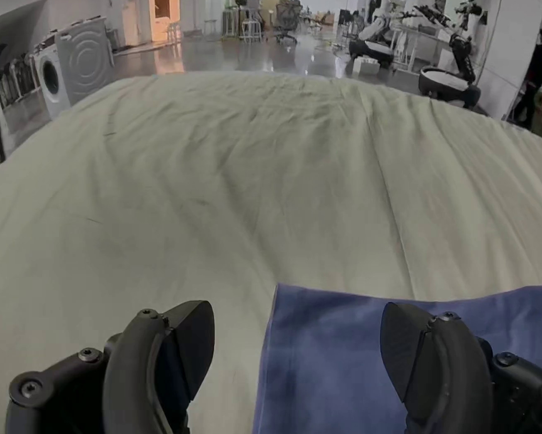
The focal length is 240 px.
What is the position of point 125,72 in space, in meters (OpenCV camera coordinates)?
(-2.570, -2.351, 3.054)

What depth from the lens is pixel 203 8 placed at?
432.0cm

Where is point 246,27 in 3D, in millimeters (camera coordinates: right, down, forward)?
(-649, -3955, 3913)

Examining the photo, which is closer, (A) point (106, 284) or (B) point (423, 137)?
(A) point (106, 284)

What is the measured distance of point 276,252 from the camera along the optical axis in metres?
0.211

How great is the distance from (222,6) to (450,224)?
284.61 inches

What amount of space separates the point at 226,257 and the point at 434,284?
0.194 meters

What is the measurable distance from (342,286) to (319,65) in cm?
347.2

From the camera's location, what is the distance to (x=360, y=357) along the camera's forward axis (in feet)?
0.476

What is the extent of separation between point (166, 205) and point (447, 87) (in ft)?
8.947

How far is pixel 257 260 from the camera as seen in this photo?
0.678ft

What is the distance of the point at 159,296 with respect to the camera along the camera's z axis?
18.1 cm

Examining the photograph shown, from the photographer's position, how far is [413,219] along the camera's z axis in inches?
9.21

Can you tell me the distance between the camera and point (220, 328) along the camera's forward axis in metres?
0.166

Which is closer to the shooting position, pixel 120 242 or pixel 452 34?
pixel 120 242

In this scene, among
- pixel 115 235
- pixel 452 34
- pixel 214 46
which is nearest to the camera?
pixel 115 235

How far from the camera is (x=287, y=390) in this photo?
13.4cm

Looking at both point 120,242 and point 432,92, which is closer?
point 120,242

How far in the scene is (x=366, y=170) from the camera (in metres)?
0.295

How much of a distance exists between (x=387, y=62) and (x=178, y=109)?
363.7cm

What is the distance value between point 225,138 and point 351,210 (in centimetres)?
22.1

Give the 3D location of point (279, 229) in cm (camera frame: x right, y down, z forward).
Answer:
(0.8, 1.2, 22.9)

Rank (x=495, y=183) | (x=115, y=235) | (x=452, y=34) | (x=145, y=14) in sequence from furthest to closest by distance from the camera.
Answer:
(x=145, y=14), (x=452, y=34), (x=495, y=183), (x=115, y=235)
